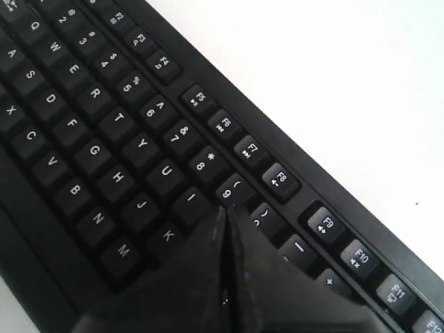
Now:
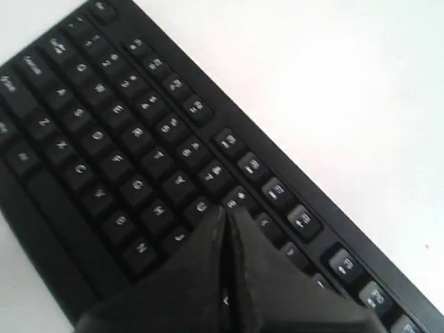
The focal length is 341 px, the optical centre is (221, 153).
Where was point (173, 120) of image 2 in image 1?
[136, 78]
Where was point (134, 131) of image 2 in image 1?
[94, 91]
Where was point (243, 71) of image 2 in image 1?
[215, 27]
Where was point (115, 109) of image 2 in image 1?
[71, 69]
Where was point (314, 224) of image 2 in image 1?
[291, 182]
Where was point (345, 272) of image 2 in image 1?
[324, 232]
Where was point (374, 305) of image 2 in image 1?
[357, 265]
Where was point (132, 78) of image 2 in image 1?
[91, 34]
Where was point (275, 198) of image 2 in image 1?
[248, 156]
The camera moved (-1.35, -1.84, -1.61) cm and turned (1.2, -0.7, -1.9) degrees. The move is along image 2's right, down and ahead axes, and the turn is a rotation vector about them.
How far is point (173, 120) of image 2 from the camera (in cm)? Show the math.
Match in image 1: (136, 78)
Lens distortion: small
Without the rotation = (136, 78) rotated by (-1.2, 0.7, 1.9) degrees = (143, 83)
Disparity in y = 83 - 120 = -37 px
Pixels from centre = 83 - 153 = -70 px
Depth = (focal length * move down - pixels from centre * move ahead) / disparity = (341 * (-1.84) - (-70) * (-1.61)) / (-37) = (-627.44 - 112.7) / (-37) = -740.14 / (-37) = 20.0 cm
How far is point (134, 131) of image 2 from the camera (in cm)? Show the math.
Match in image 1: (94, 91)
Lens distortion: small
Without the rotation = (94, 91) rotated by (-1.2, 0.7, 1.9) degrees = (101, 95)
Disparity in y = 95 - 131 = -36 px
Pixels from centre = 95 - 153 = -58 px
Depth = (focal length * move down - pixels from centre * move ahead) / disparity = (341 * (-1.84) - (-58) * (-1.61)) / (-36) = (-627.44 - 93.38) / (-36) = -720.82 / (-36) = 20.0 cm
